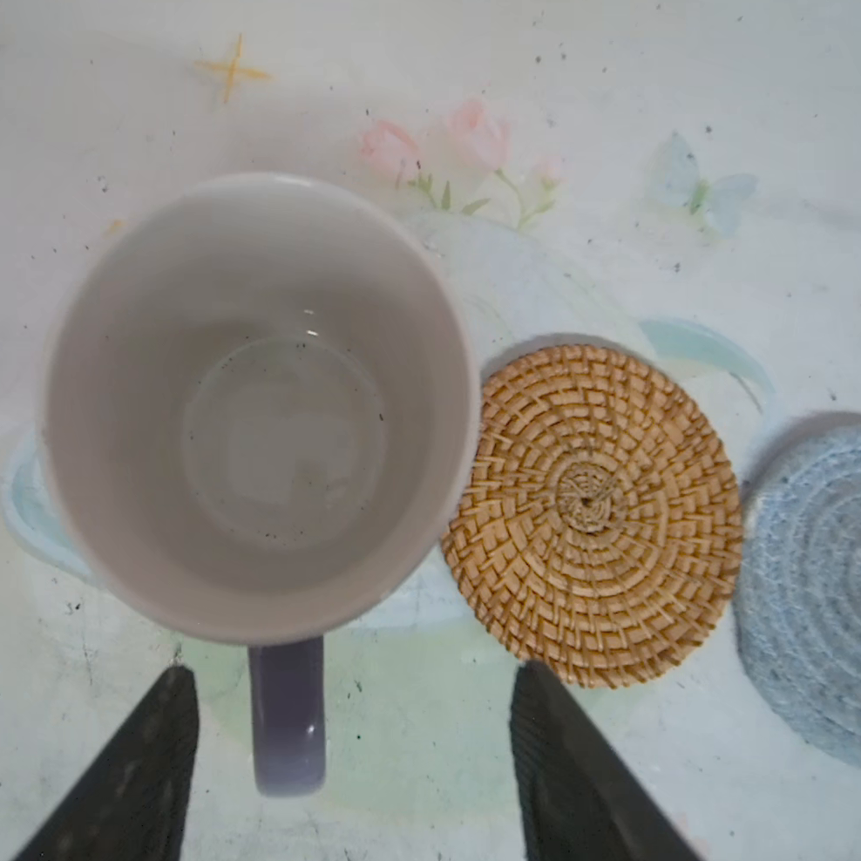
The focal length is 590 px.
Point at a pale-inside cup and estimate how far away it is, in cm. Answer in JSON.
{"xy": [248, 536], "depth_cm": 19.4}
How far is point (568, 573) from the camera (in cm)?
20.0
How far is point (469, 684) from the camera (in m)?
0.194
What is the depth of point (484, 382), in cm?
21.5
